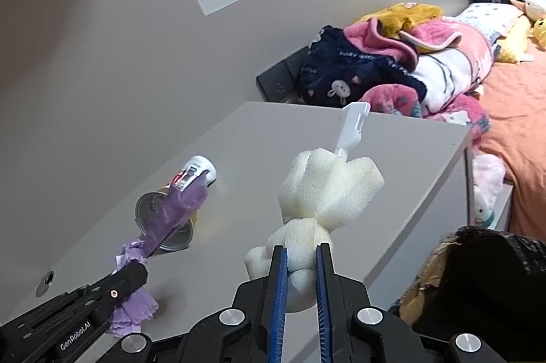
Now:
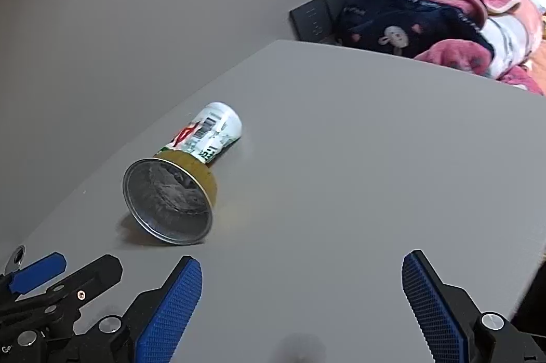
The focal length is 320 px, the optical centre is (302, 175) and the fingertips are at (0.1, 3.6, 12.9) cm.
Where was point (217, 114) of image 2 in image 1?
[197, 164]
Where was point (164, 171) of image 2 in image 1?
[162, 203]
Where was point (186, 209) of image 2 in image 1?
[177, 228]
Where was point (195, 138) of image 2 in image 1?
[183, 181]
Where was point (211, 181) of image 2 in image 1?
[191, 206]
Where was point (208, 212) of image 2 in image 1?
[190, 229]
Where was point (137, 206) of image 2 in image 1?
[145, 227]
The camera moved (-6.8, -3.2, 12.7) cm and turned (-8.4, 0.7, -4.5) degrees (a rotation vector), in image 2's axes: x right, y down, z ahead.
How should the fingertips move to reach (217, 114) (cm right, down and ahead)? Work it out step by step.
In image 1: (197, 164)
Lens distortion: too large to triangulate
Depth ~ 31.6 cm
Right of the camera ~ -8.8 cm
Down from the camera ~ -6.3 cm
Offset = (right, down, depth) - fingertips = (-8.8, -6.3, 31.6) - (0.1, 3.6, 12.9) = (-8.9, -9.9, 18.7) cm
Would the fingertips close on that exact spot? no
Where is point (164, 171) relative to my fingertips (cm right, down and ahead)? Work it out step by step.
In image 1: (162, 203)
Lens distortion: small
With the camera's turn undone = (162, 203) rotated by (8.4, -0.7, 4.5) degrees = (157, 145)
Shift in y = 145 - 171 = -26 px
Pixels from centre = 145 - 175 = -30 px
Depth = (focal length * move down - pixels from centre * move ahead) / shift = (320 * (-3.2) - (-30) * 12.7) / (-26) = (-1024 - (-381)) / (-26) = -643 / (-26) = 24.7 cm
Right of the camera ~ -11.4 cm
Down from the camera ~ -0.3 cm
Offset = (right, down, depth) - fingertips = (-11.4, -0.3, 24.7) - (0.1, 3.6, 12.9) = (-11.5, -3.9, 11.8) cm
Would the fingertips close on that exact spot? no
